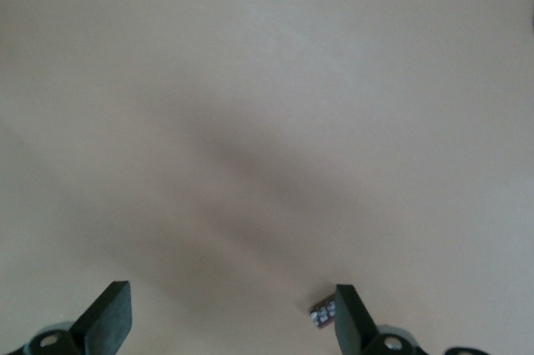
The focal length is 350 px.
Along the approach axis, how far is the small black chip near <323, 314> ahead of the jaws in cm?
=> 31.9 centimetres.
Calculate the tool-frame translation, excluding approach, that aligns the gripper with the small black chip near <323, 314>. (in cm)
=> Right by 10.7 centimetres; down by 19.4 centimetres.
